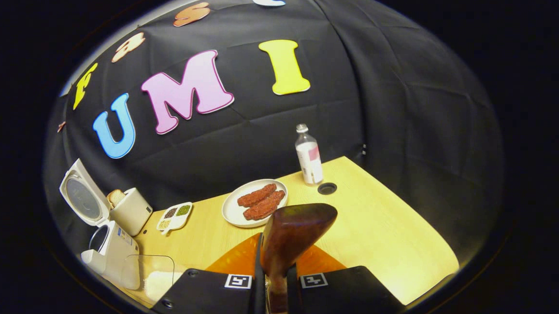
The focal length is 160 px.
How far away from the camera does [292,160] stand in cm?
67.3

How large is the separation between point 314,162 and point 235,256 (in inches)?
13.90

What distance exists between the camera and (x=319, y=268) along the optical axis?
0.069 metres

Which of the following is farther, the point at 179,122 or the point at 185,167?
the point at 185,167

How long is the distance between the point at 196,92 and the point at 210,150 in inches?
10.97

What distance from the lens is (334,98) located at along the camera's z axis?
0.615m

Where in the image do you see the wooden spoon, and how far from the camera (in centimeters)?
(292, 234), 5.6 centimeters

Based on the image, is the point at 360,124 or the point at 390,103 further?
the point at 360,124

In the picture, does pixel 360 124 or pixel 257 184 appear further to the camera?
pixel 360 124

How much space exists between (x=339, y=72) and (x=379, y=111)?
27.0cm

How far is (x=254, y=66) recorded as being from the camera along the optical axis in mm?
506

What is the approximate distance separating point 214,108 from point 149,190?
566 millimetres

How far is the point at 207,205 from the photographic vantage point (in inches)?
19.30

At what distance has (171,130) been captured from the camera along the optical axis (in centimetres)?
51.1

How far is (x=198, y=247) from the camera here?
0.297 metres

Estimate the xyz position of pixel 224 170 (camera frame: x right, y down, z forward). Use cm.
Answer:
(-23.3, 6.6, 62.1)

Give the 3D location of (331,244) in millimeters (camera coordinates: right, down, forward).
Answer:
(103, 187, 238)

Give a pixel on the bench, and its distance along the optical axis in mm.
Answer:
(389, 229), 213 mm

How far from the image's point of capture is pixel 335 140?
2.250ft
